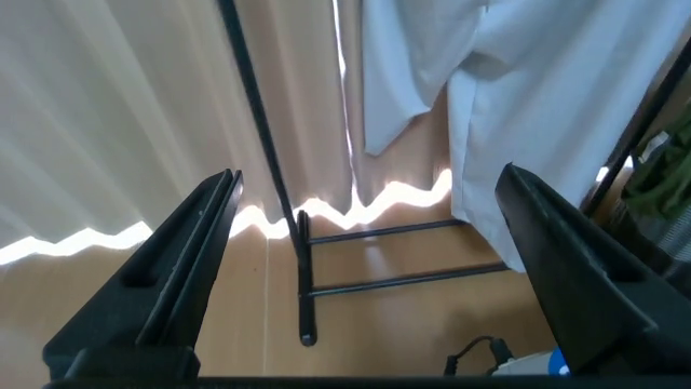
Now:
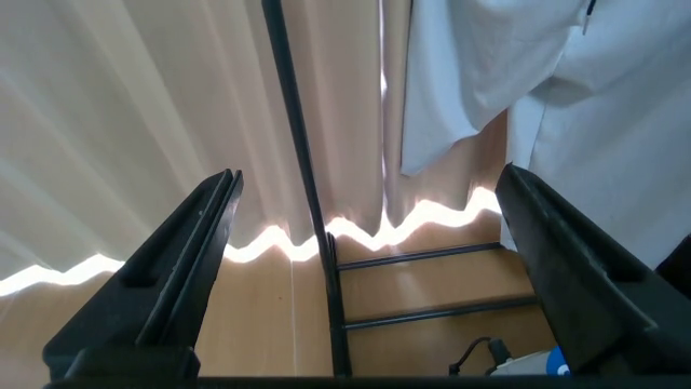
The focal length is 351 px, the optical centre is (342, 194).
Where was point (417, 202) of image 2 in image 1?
[387, 183]
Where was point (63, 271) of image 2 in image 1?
[54, 242]
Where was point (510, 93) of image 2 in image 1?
[444, 69]
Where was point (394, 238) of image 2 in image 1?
[365, 217]
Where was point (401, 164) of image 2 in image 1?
[364, 144]
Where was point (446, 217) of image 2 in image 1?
[415, 197]
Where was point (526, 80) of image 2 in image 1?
[454, 56]
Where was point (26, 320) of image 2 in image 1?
[19, 287]
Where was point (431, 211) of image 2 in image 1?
[400, 191]
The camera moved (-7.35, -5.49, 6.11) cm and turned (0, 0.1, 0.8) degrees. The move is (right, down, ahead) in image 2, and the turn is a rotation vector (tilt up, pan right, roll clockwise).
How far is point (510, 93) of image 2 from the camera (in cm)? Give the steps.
In image 1: (444, 69)
Lens distortion: small
With the camera's turn undone = (444, 69) rotated by (0, -0.1, -0.8) degrees = (442, 68)
Parallax in x = 442 - 510 = -68 px
Pixels from centre = 442 - 342 = 100 px
Depth = (focal length * move right - pixels from centre * move ahead) / parallax = (351 * (-7.35) - 100 * 6.11) / (-68) = (-2579.85 - 611) / (-68) = -3190.85 / (-68) = 46.9 cm
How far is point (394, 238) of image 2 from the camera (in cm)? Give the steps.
In image 1: (365, 217)
Lens distortion: small
With the camera's turn undone = (365, 217) rotated by (0, -0.1, -0.8) degrees = (365, 217)
Parallax in x = 365 - 394 = -29 px
Pixels from centre = 365 - 342 = 23 px
Depth = (focal length * move right - pixels from centre * move ahead) / parallax = (351 * (-7.35) - 23 * 6.11) / (-29) = (-2579.85 - 140.53) / (-29) = -2720.38 / (-29) = 93.8 cm
